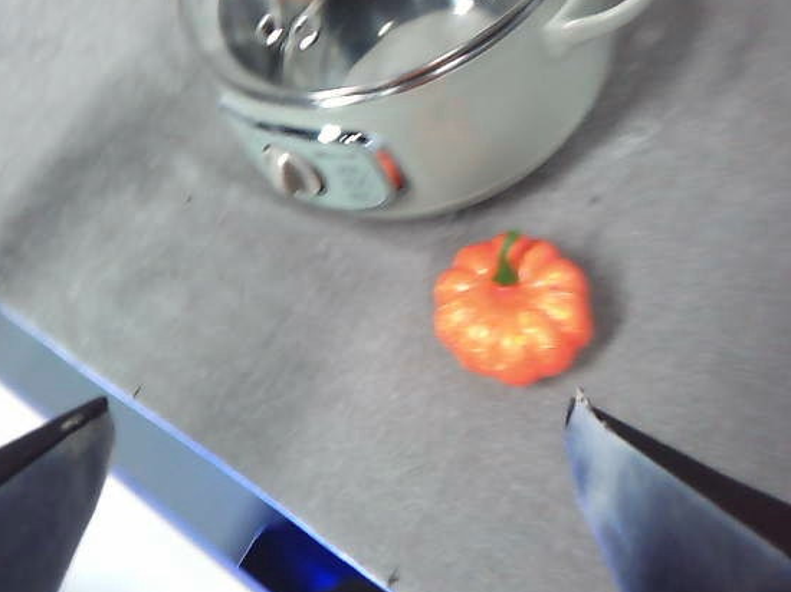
1. alignment move for the lid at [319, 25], in cm?
1.6 left and 8.1 up
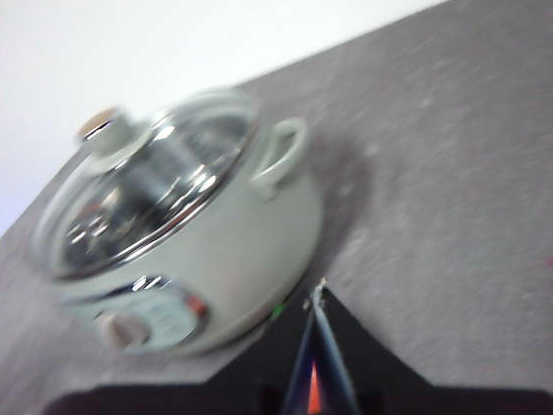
2. alignment move for the knob at [122, 330], in cm?
14.2 left and 13.0 down
